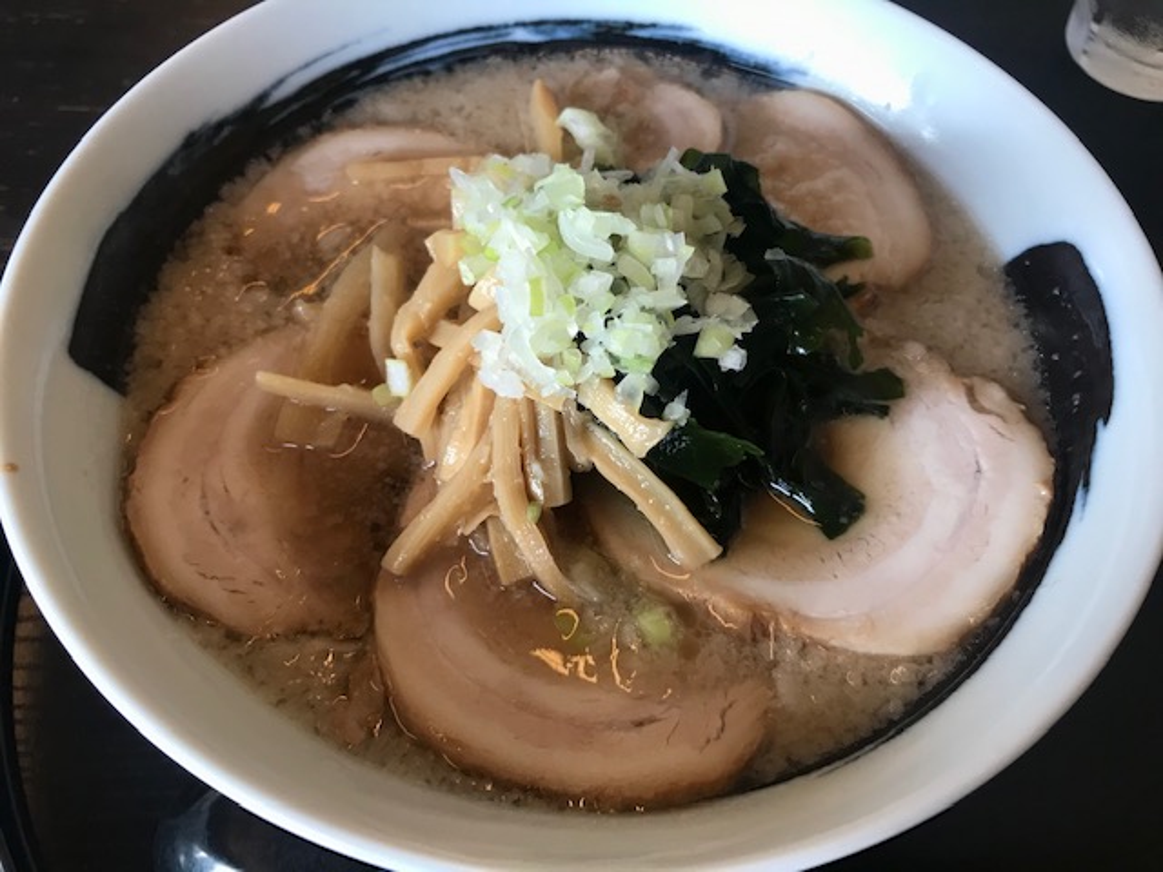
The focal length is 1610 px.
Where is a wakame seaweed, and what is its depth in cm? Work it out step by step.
Position in the image: (775, 375)
Endpoints: (727, 542), (756, 171)
Span in pixels = √((756 − 727)² + (542 − 171)²) = 372 px
True span ≈ 7.4 cm
Depth = focal length × true span / span in pixels = 1610 × 7.4 / 372 = 32.0 cm
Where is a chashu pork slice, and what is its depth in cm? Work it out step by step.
Position in the image: (902, 536)
Endpoints: (658, 587), (1051, 464)
Span in pixels = √((1051 − 658)² + (587 − 464)²) = 412 px
True span ≈ 8.2 cm
Depth = focal length × true span / span in pixels = 1610 × 8.2 / 412 = 32.0 cm
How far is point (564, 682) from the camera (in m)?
0.307
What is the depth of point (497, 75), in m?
0.383
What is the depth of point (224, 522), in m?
0.318
